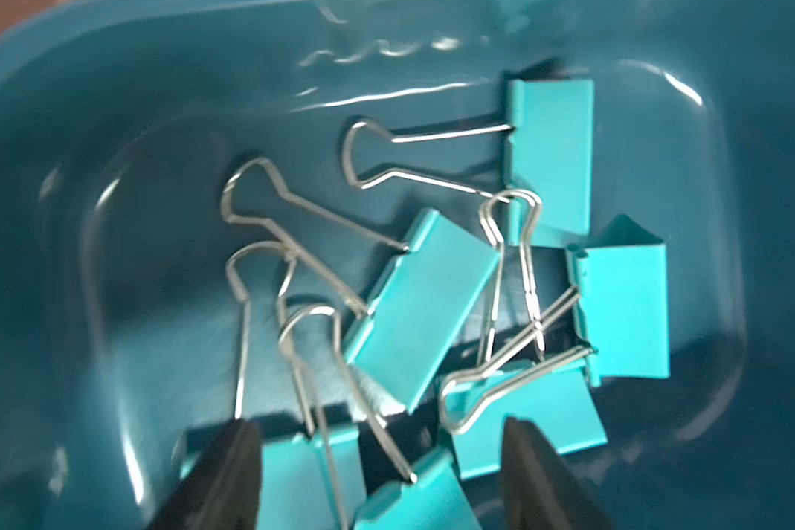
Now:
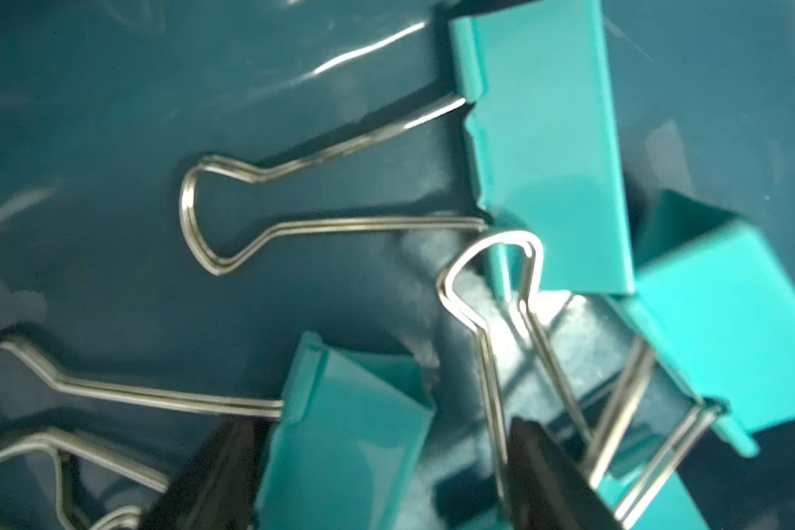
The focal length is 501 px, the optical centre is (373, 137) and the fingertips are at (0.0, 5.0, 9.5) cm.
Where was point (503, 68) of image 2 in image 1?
[535, 113]
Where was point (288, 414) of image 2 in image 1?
[411, 247]
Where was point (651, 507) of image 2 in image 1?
[545, 380]
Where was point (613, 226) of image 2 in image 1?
[584, 214]
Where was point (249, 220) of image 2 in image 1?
[378, 162]
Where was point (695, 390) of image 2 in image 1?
[584, 335]
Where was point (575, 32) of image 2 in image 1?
[578, 103]
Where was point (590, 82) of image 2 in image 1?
[581, 131]
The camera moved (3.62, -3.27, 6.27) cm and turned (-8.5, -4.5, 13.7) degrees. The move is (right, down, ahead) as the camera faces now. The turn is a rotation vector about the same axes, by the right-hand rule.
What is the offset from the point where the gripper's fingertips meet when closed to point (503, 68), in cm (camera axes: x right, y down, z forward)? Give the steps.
Same point in image 1: (535, 113)
Lens distortion: small
Without the rotation = (535, 113) rotated by (8.5, 4.5, -13.7) degrees = (564, -9)
Disparity in y = -9 - 68 = -77 px
Pixels from centre = -9 - 137 = -146 px
Depth = (focal length * move down - pixels from centre * move ahead) / disparity = (501 * (-3.27) - (-146) * 6.27) / (-77) = (-1638.27 - (-915.42)) / (-77) = -722.85 / (-77) = 9.4 cm
Right of the camera = (x - centre x) * depth / focal length = (503 - 373) * 9.4 / 501 = 2.4 cm
Down from the camera = (y - centre y) * depth / focal length = (68 - 137) * 9.4 / 501 = -1.3 cm
Offset = (right, down, depth) - fingertips = (2.4, -1.3, 9.4) - (0.0, 5.0, 9.5) = (2.4, -6.3, -0.1) cm
Between the fingers? no
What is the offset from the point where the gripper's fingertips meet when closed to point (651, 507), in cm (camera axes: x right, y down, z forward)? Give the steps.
Same point in image 1: (545, 380)
Lens distortion: small
Without the rotation = (545, 380) rotated by (8.5, 4.5, -13.7) degrees = (623, 251)
Disparity in y = 251 - 507 = -256 px
Pixels from centre = 251 - 137 = 114 px
Depth = (focal length * move down - pixels from centre * move ahead) / disparity = (501 * (-3.27) - 114 * 6.27) / (-256) = (-1638.27 - 714.78) / (-256) = -2353.05 / (-256) = 9.2 cm
Right of the camera ≈ 5.1 cm
Down from the camera ≈ 6.4 cm
Offset = (right, down, depth) - fingertips = (5.1, 6.4, 9.2) - (0.0, 5.0, 9.5) = (5.1, 1.4, -0.3) cm
Between the fingers? no
